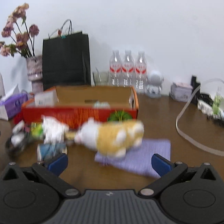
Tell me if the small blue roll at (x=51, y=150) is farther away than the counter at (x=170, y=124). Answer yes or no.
No
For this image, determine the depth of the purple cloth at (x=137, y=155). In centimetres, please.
23.4 cm
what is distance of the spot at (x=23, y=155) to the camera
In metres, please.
0.227 m
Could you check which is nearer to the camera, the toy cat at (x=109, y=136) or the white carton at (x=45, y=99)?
The toy cat
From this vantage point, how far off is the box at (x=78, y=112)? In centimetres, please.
29.7 cm
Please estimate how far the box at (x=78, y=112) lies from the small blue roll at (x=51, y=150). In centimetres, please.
11.0 cm
